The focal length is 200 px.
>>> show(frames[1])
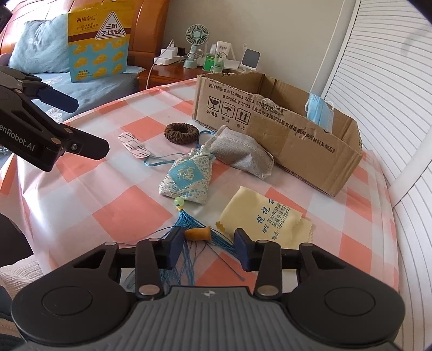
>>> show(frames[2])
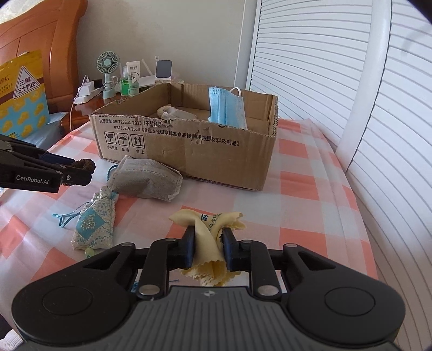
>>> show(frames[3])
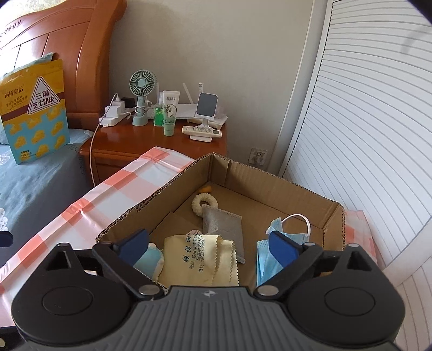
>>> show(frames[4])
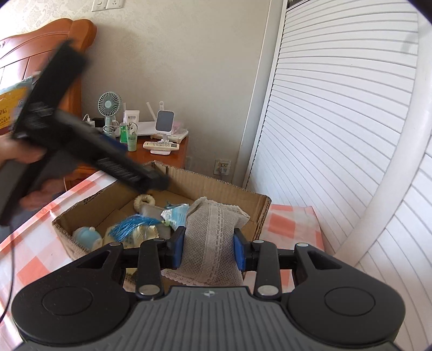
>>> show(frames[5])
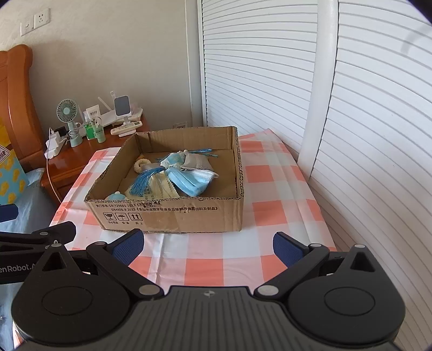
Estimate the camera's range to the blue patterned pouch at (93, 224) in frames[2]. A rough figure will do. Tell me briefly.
It's roughly 17 cm from the lens.
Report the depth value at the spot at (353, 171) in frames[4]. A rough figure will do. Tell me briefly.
The depth is 33 cm.
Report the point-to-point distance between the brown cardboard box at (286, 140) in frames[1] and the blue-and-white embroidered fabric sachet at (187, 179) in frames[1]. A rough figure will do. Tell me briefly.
14 cm
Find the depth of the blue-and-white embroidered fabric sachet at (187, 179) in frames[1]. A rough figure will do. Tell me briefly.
Close to 20 cm.
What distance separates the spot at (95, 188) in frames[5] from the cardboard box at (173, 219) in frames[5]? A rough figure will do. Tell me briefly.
Roughly 16 cm in a straight line.
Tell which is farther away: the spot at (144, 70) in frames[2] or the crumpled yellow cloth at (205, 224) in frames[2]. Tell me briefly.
My answer is the spot at (144, 70) in frames[2].
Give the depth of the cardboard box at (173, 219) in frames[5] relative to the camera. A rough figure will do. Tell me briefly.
30 cm, roughly.
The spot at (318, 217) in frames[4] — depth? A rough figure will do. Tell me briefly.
I'd estimate 43 cm.
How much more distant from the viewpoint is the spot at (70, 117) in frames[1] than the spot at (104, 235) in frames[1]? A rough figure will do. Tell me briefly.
I'd say 28 cm.
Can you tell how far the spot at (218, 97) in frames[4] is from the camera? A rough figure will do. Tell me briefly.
About 89 cm.
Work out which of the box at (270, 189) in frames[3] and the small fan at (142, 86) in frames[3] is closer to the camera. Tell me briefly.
Closer: the box
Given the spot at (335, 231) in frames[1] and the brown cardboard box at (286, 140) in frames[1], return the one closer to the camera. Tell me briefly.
It looks like the spot at (335, 231) in frames[1] is nearer.
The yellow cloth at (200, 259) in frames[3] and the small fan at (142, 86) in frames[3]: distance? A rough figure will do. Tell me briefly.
roughly 65 cm
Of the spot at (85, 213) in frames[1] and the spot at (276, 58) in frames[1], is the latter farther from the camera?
yes
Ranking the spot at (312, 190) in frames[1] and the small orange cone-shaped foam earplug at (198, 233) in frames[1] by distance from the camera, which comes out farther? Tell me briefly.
The spot at (312, 190) in frames[1].
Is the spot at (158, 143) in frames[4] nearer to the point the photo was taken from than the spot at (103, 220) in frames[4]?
no
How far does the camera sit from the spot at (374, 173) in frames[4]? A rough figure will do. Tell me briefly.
It's about 27 cm away.
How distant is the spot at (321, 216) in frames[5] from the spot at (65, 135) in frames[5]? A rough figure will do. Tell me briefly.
It's about 106 cm.
